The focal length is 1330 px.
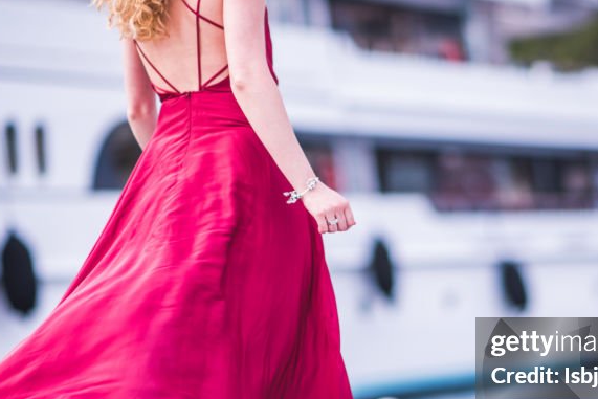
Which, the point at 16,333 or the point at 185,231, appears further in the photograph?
the point at 16,333

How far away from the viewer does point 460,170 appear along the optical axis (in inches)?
766

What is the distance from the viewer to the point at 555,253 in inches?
736

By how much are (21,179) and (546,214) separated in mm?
8891

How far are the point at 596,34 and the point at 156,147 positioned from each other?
3311 cm

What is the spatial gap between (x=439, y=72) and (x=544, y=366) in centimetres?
515

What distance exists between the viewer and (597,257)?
1943 centimetres

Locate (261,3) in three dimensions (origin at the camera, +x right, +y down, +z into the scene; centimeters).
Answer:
(-8, -43, 297)

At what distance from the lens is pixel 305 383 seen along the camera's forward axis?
3092 mm

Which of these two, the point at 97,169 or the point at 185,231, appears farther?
the point at 97,169

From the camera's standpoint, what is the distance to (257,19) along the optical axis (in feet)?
9.69

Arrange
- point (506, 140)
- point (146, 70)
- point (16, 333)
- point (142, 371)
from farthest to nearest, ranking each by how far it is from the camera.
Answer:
1. point (506, 140)
2. point (16, 333)
3. point (146, 70)
4. point (142, 371)

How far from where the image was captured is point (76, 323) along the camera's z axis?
2.86 m

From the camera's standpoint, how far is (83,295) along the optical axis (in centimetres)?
294

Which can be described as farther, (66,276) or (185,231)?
(66,276)

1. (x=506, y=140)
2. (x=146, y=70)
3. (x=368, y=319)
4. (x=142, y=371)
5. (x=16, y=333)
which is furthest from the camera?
(x=506, y=140)

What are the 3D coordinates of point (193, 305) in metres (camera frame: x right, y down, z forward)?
(-0.23, 0.23, 2.86)

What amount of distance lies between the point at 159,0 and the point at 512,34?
2114 cm

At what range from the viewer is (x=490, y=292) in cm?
1733

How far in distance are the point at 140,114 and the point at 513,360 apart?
1999cm

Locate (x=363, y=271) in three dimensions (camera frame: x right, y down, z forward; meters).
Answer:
(0.76, 0.84, 15.42)

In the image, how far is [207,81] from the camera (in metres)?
3.08

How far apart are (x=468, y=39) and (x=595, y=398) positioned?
785cm
